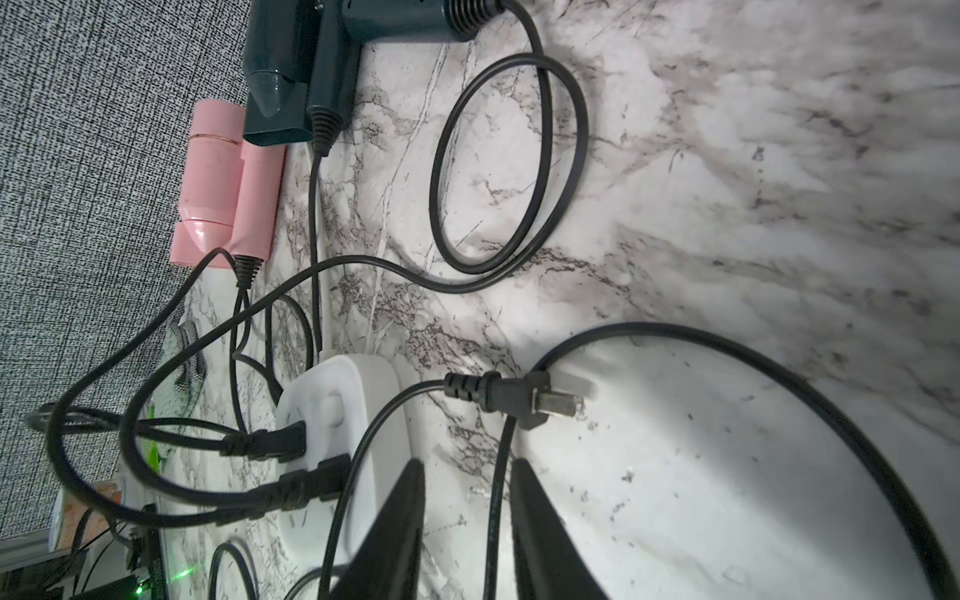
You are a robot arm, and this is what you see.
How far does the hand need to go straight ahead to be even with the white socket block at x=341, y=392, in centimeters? Approx. 8.0 cm.
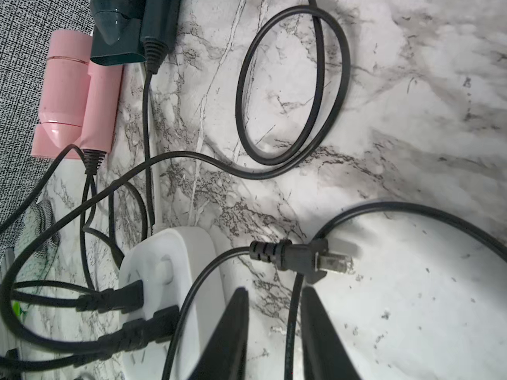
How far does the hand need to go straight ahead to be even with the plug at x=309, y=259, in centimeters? Approx. 3.8 cm.
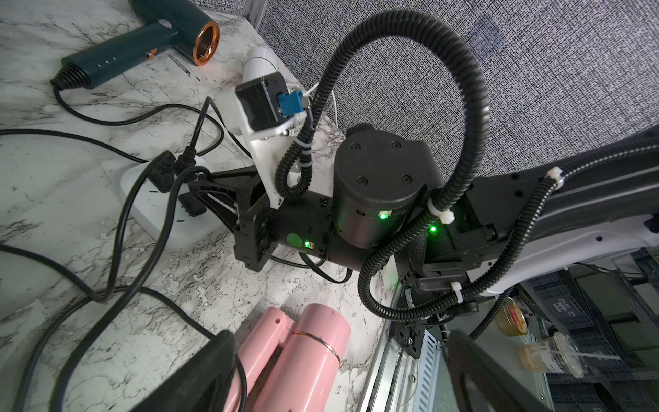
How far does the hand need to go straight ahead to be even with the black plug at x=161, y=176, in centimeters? Approx. 17.2 cm.
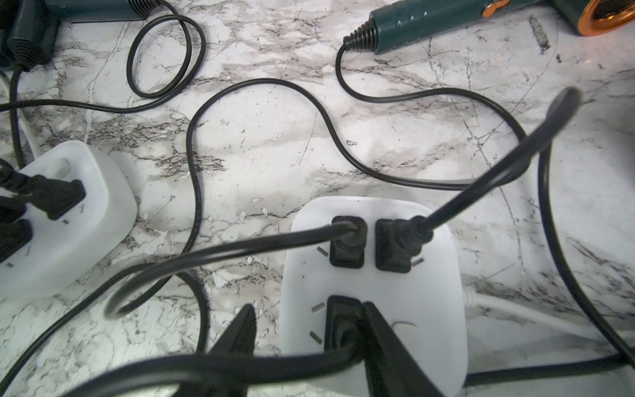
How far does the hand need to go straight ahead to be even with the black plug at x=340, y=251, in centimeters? Approx. 3.0 cm.
